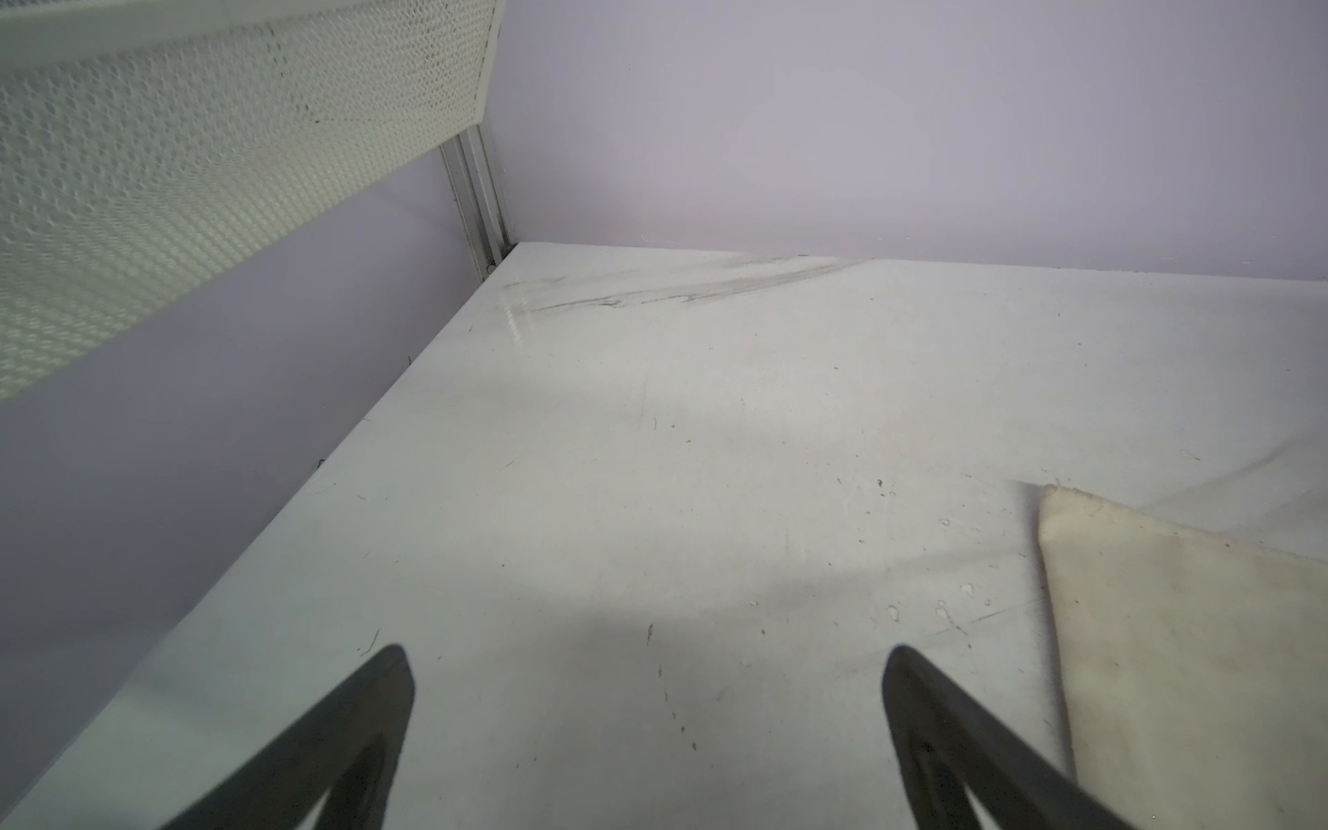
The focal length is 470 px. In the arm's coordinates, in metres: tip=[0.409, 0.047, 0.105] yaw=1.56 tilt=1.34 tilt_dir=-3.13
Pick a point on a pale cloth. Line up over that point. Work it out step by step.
Pale cloth: at (1192, 615)
Spot straight below the gripper: (667, 798)
Error right in the image ~ 0.191 m
Error up in the image ~ 0.043 m
Image right, in the arm's axes = (cos(yaw), sin(yaw)) = (cos(1.56), sin(1.56)) = (0.011, 1.000)
Image up, in the arm's axes = (-sin(yaw), cos(yaw)) = (-1.000, 0.011)
Move = error right * image right + error up * image up = 0.191 * (0.011, 1.000) + 0.043 * (-1.000, 0.011) = (-0.041, 0.191) m
New position = tip + move = (0.409, 0.047) + (-0.041, 0.191) = (0.368, 0.238) m
Distance to move = sqrt((-0.041)**2 + 0.191**2) = 0.195 m
Lined up already (within 0.02 m)? 0.195 >= 0.02, so no
